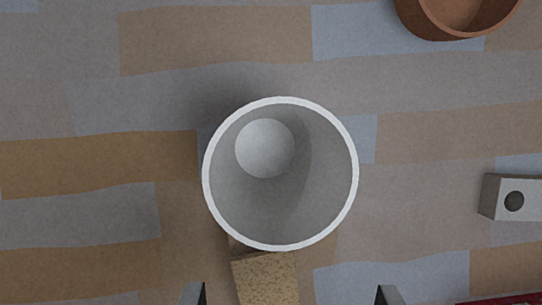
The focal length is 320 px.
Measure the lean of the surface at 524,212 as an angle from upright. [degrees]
89 degrees
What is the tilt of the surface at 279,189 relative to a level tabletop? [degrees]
83 degrees
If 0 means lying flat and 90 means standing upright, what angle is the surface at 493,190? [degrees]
90 degrees
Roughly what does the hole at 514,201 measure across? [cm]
1.7 centimetres
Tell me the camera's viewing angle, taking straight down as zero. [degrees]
10 degrees
